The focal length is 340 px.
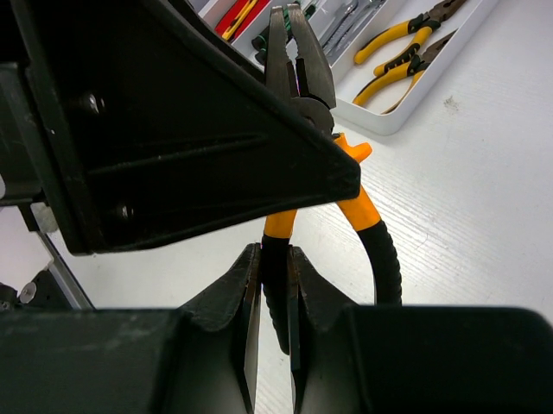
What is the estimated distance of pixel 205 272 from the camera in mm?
386

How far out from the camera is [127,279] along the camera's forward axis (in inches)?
16.63

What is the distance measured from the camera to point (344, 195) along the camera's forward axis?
0.108 m

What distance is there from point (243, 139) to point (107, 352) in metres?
0.072

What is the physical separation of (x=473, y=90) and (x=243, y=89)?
1.171 ft

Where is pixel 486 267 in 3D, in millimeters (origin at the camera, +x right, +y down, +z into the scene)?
(180, 53, 286)

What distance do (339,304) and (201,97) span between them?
0.063 m

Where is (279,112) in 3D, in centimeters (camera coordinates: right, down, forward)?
(0.2, -2.5, 9.2)

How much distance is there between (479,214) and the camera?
305mm

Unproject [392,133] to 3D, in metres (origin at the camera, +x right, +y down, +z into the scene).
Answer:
(0.129, -0.078, 0.366)

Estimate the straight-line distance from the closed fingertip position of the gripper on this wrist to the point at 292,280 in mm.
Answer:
43

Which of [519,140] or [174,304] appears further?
[174,304]

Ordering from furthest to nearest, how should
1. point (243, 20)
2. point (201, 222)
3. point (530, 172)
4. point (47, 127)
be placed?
1. point (243, 20)
2. point (530, 172)
3. point (201, 222)
4. point (47, 127)

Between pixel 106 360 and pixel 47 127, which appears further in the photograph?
pixel 47 127

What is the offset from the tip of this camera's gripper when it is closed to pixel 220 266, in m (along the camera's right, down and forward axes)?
(-0.059, 0.048, 0.232)

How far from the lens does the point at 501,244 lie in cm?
28.8

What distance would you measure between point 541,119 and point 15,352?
41.0 centimetres

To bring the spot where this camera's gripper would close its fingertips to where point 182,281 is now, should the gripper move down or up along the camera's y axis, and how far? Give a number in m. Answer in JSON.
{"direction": "down", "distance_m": 0.067}

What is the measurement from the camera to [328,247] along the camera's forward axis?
1.127 feet

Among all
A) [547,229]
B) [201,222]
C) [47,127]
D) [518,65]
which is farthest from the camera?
[518,65]

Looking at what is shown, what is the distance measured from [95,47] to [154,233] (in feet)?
0.167

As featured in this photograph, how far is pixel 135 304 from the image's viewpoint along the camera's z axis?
15.82 inches

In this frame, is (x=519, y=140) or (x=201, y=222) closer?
(x=201, y=222)

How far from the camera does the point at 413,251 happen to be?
312 millimetres

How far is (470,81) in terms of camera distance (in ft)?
1.182

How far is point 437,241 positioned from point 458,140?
0.361 feet

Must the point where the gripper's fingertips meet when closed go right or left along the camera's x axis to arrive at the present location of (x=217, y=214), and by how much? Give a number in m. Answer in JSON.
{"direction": "left", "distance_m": 0.017}
